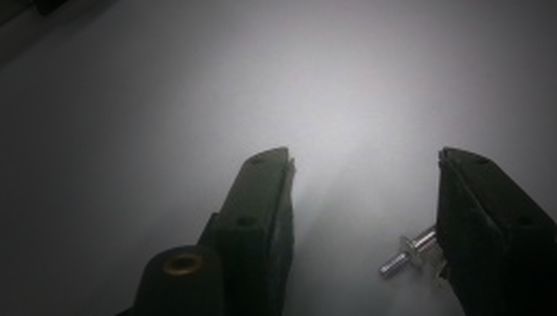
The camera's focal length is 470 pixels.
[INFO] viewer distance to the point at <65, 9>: 158 millimetres
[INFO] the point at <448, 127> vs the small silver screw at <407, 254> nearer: the small silver screw at <407, 254>
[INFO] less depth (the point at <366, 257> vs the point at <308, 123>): the point at <366, 257>
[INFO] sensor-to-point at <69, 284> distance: 108 millimetres
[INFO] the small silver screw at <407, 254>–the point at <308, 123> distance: 48 millimetres
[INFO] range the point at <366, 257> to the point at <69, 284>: 69 millimetres
